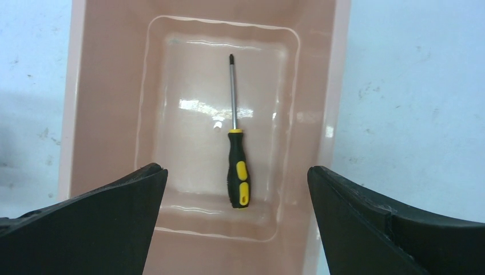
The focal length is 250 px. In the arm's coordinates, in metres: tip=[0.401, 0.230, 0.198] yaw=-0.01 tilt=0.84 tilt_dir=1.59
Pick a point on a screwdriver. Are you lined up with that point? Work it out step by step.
Screwdriver: at (235, 133)
Where the gripper would land, going straight down: (242, 146)
Offset right in the image ≈ -0.009 m
Offset up in the image ≈ 0.018 m
Image right, in the arm's axes = (cos(yaw), sin(yaw)) = (cos(-0.01), sin(-0.01)) = (1.000, -0.010)
Image up, in the arm's axes = (-sin(yaw), cos(yaw)) = (0.010, 1.000)
Move = offset right × image right + offset up × image up = -0.009 × (1.000, -0.010) + 0.018 × (0.010, 1.000) = (-0.009, 0.018) m
Target = tip + move = (0.401, 0.230) + (-0.009, 0.018) = (0.392, 0.248) m
Distance to move = √((-0.009)² + 0.018²) = 0.02012 m
Lined up (within 0.02 m)? 0.02012 ≥ 0.02, so no
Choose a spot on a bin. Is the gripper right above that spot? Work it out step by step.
Bin: at (337, 86)
Where the gripper would land, going straight down: (242, 146)
Offset right in the image ≈ 0.075 m
Offset up in the image ≈ 0.056 m
Image right, in the arm's axes = (cos(yaw), sin(yaw)) = (cos(-0.01), sin(-0.01)) = (1.000, -0.010)
Image up, in the arm's axes = (-sin(yaw), cos(yaw)) = (0.010, 1.000)
Move = offset right × image right + offset up × image up = 0.075 × (1.000, -0.010) + 0.056 × (0.010, 1.000) = (0.076, 0.055) m
Target = tip + move = (0.401, 0.230) + (0.076, 0.055) = (0.477, 0.285) m
Distance to move = √(0.076² + 0.055²) = 0.094 m
Lined up (within 0.02 m)? 0.094 ≥ 0.02, so no
